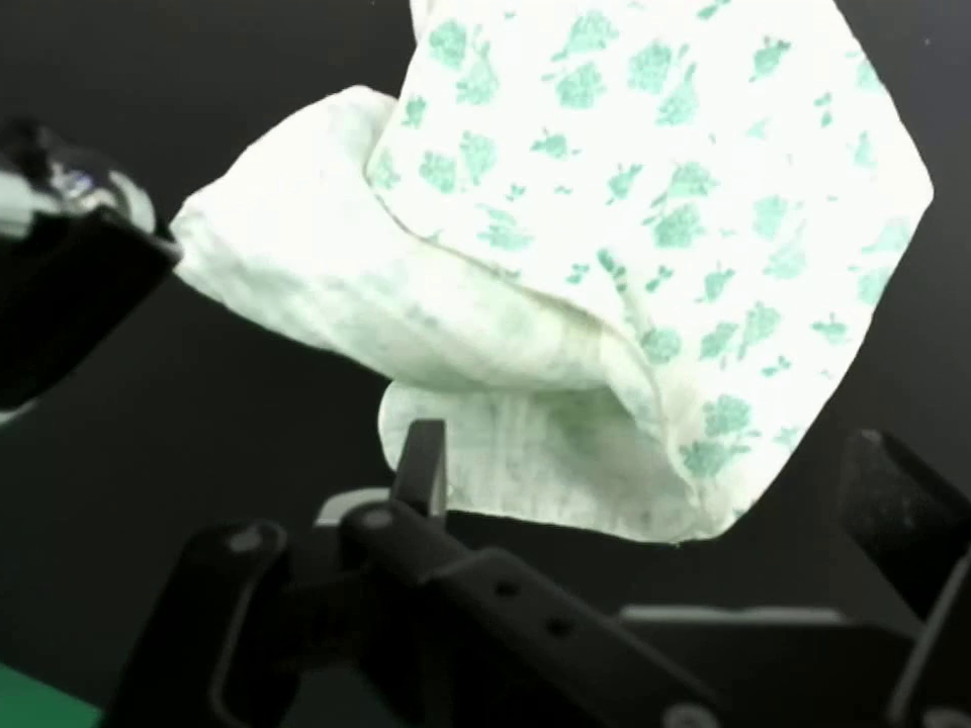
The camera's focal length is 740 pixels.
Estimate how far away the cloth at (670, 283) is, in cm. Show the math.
Actual size ≈ 16.4 cm
Endpoints: (414, 56), (816, 413)
Size in the image = sqrt((816 - 414)^2 + (413 - 56)^2) = 538 px
Distance from the camera = focal length * actual size / size in the image = 740 * 16.4 / 538 = 22.6 cm
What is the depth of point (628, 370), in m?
0.208
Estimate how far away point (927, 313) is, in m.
0.243
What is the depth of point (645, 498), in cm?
25.3
